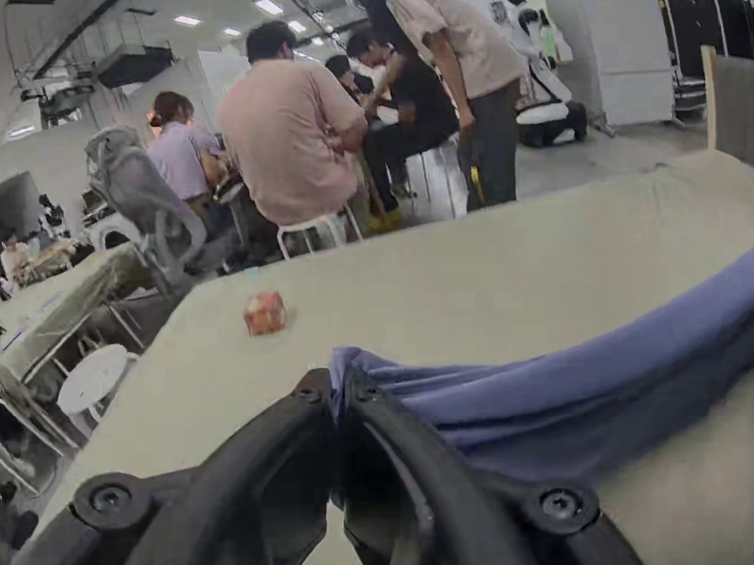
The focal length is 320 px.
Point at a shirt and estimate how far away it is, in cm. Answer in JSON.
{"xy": [279, 114], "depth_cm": 107.5}
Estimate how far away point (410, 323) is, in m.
0.535
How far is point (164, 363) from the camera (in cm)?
65.7
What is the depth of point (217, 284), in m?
0.948
